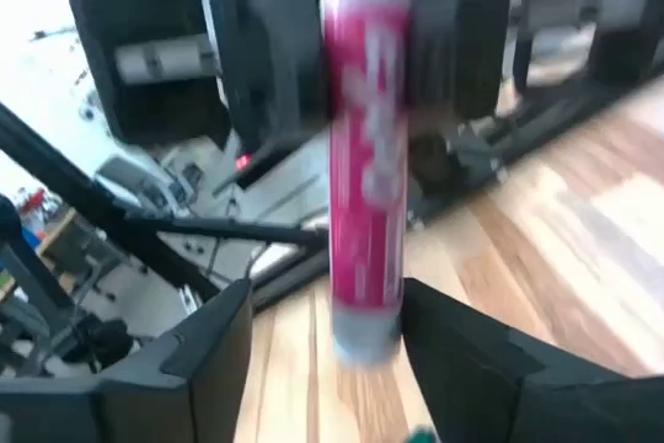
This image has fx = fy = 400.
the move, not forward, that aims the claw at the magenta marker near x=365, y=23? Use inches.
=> 0.1in right, then 2.5in up
